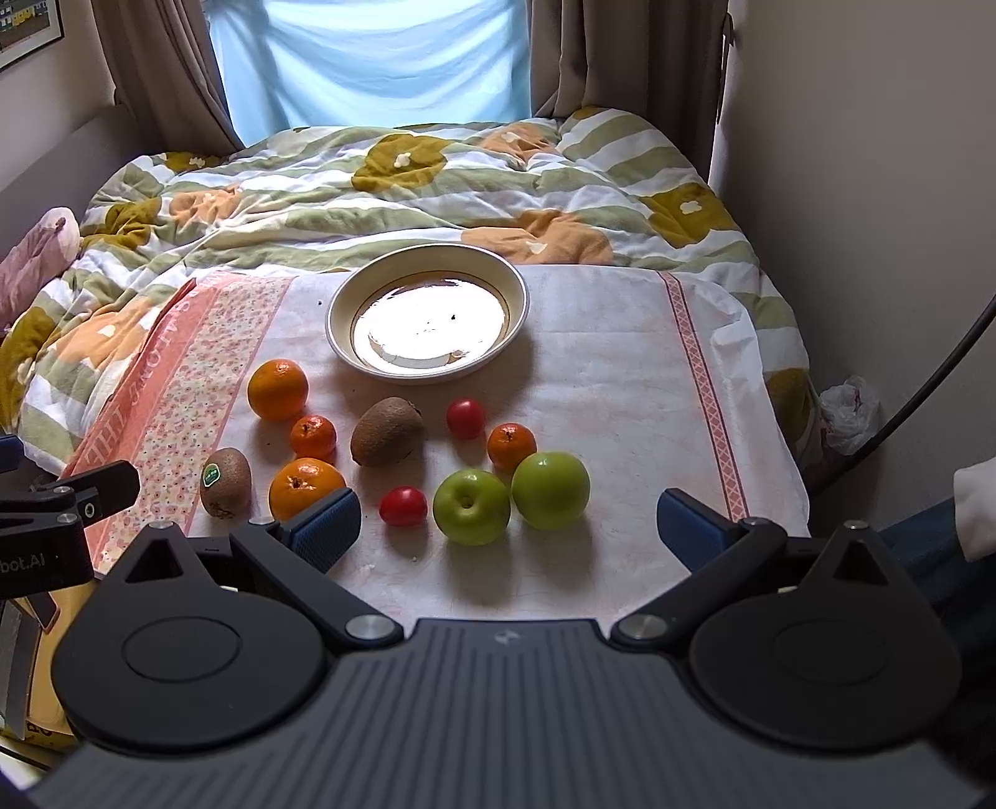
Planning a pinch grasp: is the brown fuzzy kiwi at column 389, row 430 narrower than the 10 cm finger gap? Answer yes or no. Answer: Yes.
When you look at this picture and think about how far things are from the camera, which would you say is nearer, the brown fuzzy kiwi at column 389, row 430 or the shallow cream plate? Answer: brown fuzzy kiwi
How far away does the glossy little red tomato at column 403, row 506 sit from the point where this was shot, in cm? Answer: 31.9
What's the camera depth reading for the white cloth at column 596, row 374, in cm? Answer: 42.3
